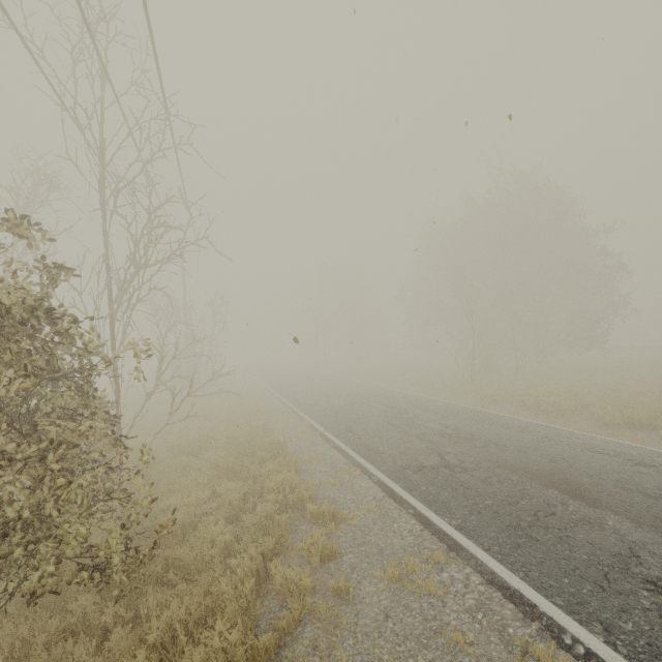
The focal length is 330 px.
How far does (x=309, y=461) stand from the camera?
33.1 ft

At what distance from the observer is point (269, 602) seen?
4.75 meters

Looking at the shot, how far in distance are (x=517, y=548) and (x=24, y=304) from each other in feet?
25.0

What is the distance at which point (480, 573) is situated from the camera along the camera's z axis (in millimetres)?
4918

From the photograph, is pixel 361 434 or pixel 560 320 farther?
pixel 560 320

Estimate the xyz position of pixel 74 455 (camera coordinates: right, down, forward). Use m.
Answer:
(-3.57, 1.74, 4.62)

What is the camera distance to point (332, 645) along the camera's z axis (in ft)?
13.1

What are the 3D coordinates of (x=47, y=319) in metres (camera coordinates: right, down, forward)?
(-3.49, -0.15, 4.07)

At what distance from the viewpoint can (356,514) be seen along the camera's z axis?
6.95 m

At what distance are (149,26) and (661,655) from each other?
41.8ft

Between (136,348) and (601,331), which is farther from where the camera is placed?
(601,331)

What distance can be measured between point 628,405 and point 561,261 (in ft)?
55.6

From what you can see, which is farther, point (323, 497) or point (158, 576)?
point (323, 497)

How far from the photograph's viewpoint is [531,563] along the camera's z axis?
16.0ft

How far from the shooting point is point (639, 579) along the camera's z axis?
172 inches

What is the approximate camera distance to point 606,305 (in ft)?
89.1

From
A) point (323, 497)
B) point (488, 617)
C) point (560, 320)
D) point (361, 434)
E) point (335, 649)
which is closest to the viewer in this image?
point (335, 649)

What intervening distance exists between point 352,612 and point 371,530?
1955mm

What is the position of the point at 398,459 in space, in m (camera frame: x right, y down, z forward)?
(1.90, 3.61, 9.29)

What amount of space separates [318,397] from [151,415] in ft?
31.0

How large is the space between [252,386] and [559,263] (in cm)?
2797

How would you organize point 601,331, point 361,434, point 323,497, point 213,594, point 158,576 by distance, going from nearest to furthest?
point 213,594 → point 158,576 → point 323,497 → point 361,434 → point 601,331

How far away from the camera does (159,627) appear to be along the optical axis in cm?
398
